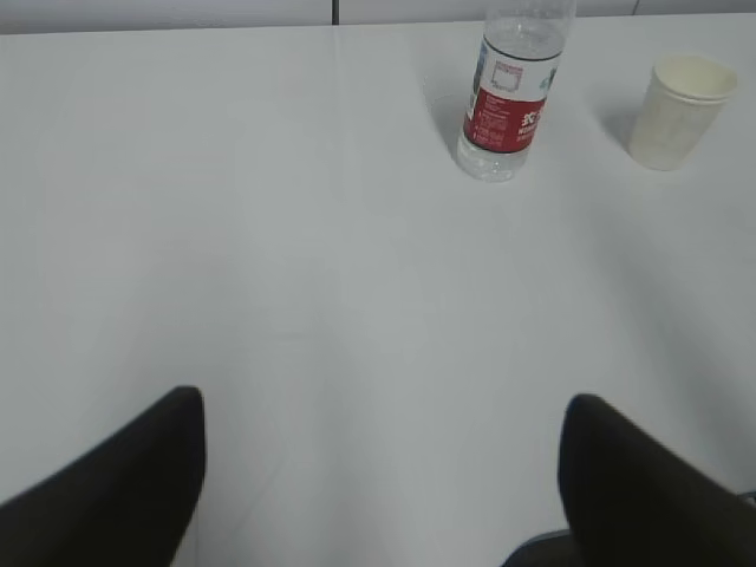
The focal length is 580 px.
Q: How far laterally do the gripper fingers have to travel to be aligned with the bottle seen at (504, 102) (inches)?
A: 3.6 inches right, more or less.
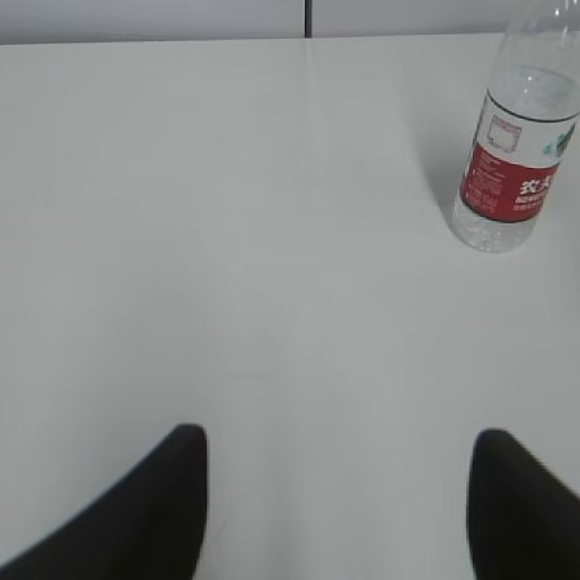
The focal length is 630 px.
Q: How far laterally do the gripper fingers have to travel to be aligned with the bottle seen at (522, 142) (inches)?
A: 4.8 inches right, more or less.
